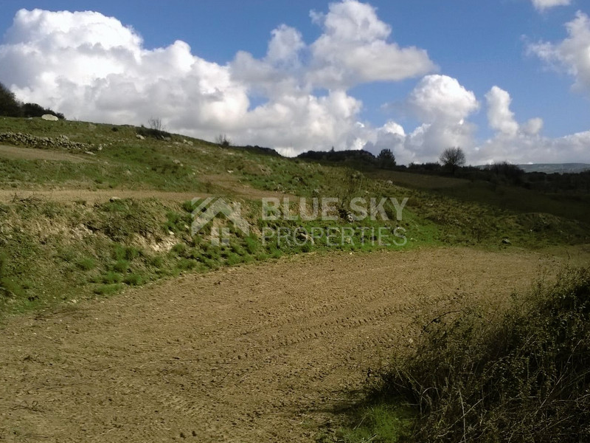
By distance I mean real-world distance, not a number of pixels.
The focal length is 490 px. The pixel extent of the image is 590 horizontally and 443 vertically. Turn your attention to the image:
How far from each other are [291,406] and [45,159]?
14.9 m

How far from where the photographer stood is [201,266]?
42.7 ft

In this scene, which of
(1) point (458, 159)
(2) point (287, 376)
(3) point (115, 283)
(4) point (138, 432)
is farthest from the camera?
(1) point (458, 159)

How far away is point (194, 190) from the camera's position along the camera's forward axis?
18.9 metres

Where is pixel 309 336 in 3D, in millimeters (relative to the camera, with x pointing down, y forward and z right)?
(2130, 9146, 270)

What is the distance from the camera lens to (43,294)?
388 inches

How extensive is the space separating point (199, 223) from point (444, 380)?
413 inches

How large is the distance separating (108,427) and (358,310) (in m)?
6.09

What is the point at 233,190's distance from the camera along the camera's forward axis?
65.2 feet

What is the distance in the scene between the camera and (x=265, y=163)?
26.1 m

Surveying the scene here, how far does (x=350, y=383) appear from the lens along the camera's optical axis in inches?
284

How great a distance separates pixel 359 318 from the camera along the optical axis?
33.4 feet

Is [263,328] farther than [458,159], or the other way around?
[458,159]

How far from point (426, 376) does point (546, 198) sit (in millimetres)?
38080

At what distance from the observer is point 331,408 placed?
6.41 m

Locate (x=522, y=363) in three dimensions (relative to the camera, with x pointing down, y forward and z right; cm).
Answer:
(148, 512, 238)

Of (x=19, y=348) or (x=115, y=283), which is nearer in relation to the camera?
(x=19, y=348)

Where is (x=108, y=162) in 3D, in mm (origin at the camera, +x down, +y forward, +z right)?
(-2322, 19597, -7400)

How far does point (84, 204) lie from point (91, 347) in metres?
5.92

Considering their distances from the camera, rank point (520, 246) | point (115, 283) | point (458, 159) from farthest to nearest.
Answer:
point (458, 159) → point (520, 246) → point (115, 283)

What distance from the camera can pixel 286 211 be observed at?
18.5m

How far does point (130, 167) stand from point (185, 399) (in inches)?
562

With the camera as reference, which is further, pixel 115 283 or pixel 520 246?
pixel 520 246
